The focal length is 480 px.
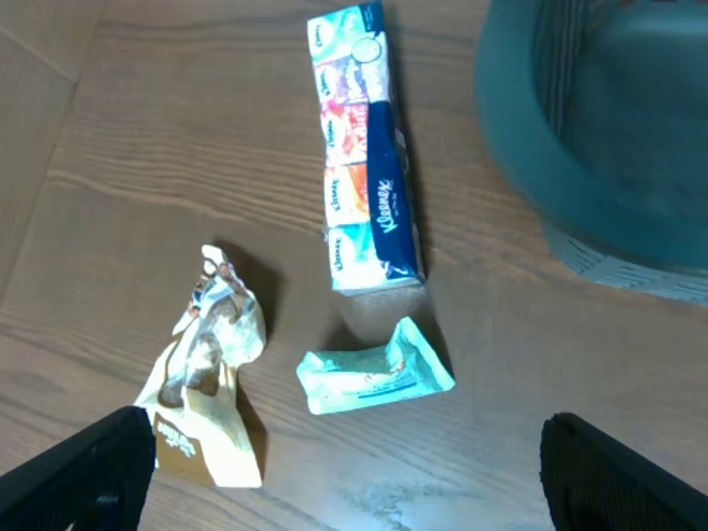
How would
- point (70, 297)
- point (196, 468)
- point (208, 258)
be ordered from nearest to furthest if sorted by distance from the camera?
1. point (196, 468)
2. point (208, 258)
3. point (70, 297)

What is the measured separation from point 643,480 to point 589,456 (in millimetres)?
12

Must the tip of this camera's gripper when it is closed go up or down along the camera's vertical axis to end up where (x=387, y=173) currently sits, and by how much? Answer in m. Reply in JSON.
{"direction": "up", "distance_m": 0.111}

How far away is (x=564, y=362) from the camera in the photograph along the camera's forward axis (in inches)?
15.47

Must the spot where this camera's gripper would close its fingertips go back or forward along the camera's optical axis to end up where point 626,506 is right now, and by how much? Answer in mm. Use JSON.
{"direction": "back", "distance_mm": 27}

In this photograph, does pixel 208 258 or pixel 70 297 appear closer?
pixel 208 258

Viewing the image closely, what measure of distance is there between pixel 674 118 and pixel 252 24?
437 mm

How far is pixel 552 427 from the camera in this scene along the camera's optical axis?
0.09 meters

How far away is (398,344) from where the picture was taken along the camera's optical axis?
373 mm

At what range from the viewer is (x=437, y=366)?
1.302 feet

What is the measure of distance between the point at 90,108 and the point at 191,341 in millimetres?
349

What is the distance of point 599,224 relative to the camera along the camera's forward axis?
14.9 centimetres

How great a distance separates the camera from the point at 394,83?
0.44 meters

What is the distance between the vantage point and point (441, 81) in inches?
18.48

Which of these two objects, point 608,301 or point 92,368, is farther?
point 92,368

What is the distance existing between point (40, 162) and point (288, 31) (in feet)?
1.12

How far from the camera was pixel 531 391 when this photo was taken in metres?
0.40

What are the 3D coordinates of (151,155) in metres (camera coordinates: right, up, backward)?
(-0.235, 0.127, -0.549)

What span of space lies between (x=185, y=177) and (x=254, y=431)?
283 millimetres

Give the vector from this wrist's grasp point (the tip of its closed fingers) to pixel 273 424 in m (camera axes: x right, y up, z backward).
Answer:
(-0.073, -0.115, -0.353)

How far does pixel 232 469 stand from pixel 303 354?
4.69 inches

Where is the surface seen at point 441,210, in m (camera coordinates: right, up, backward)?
(0.081, 0.051, -0.445)

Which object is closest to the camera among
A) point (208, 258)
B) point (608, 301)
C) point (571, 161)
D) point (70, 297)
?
point (571, 161)

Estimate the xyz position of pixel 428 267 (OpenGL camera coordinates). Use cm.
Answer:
(6.7, -0.2, -43.8)

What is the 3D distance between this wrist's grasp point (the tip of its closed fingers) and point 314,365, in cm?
30.4

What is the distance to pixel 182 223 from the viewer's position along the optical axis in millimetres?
519

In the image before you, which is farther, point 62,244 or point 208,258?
point 62,244
